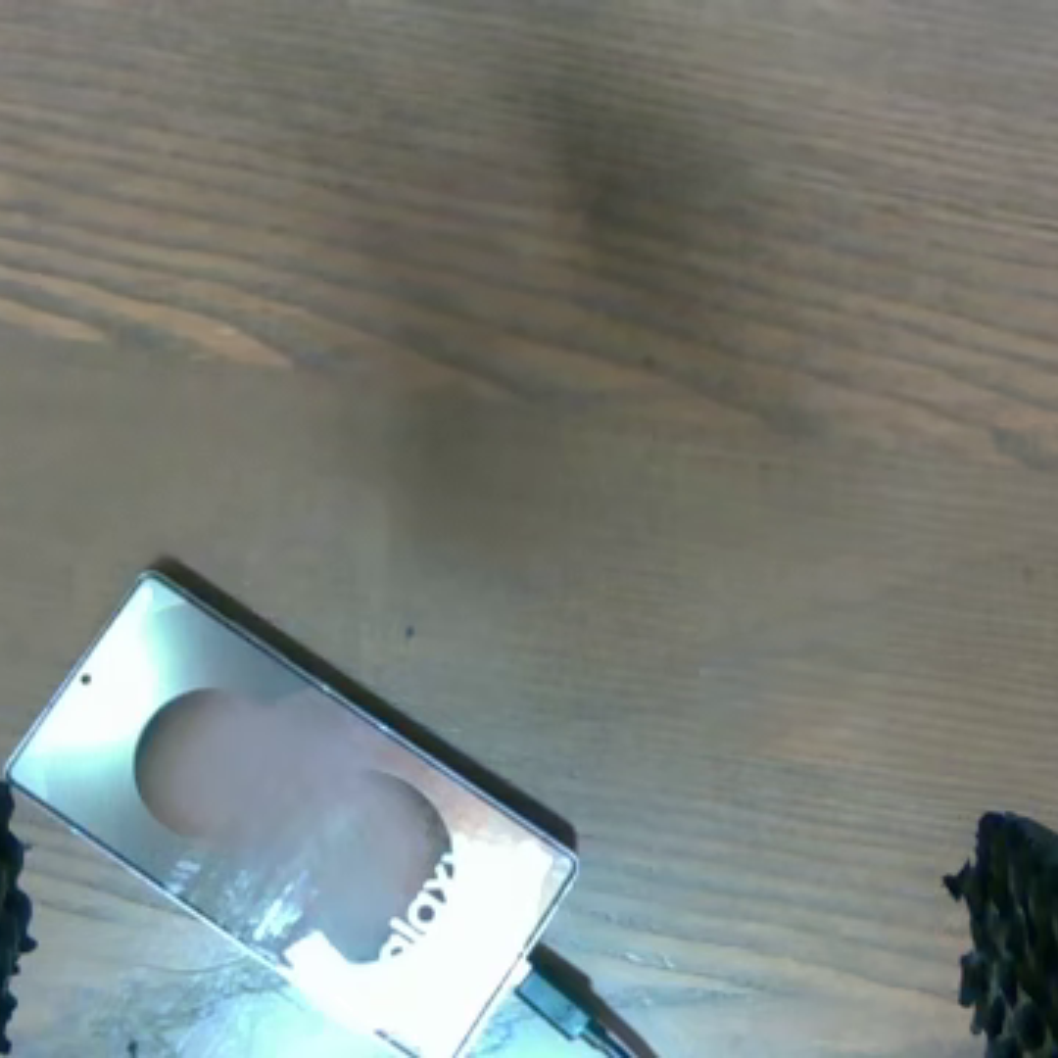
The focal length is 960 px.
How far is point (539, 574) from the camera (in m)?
0.312
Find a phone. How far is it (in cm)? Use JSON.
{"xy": [207, 753], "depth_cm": 28.9}
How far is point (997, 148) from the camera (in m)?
0.344
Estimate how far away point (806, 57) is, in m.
0.345
